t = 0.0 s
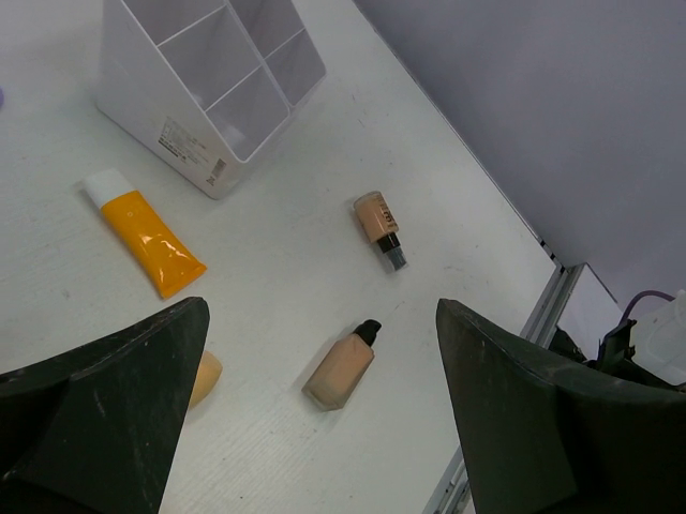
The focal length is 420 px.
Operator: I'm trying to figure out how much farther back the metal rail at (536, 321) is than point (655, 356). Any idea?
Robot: 175 millimeters.
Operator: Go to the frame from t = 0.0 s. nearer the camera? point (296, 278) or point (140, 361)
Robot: Point (140, 361).
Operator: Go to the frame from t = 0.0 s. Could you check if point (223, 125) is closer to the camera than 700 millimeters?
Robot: Yes.
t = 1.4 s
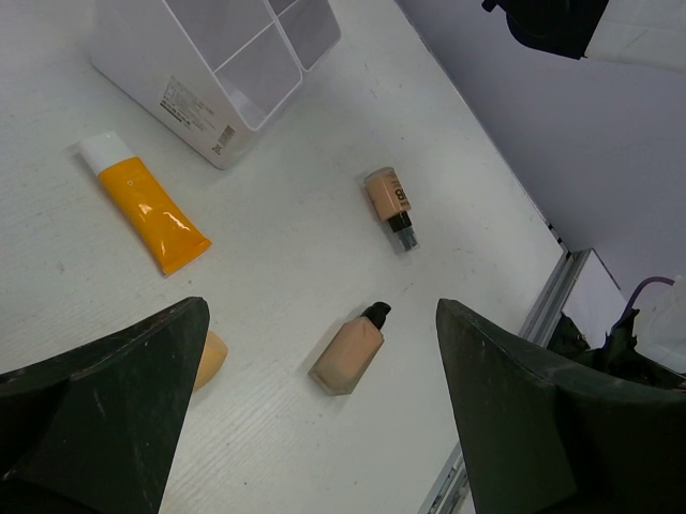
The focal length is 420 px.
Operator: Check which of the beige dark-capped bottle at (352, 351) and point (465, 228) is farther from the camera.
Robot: Point (465, 228).
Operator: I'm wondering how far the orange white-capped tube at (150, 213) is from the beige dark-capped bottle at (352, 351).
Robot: 199 millimeters.
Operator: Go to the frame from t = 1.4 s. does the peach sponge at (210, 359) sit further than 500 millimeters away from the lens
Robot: No.
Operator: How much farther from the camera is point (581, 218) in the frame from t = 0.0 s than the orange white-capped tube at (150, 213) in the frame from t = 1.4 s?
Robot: 399 millimeters.
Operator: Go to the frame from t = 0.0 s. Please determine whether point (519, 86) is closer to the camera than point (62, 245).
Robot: No.
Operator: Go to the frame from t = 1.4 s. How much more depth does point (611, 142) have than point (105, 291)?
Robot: 339 millimeters.
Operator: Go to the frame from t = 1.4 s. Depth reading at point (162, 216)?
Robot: 326 millimeters.
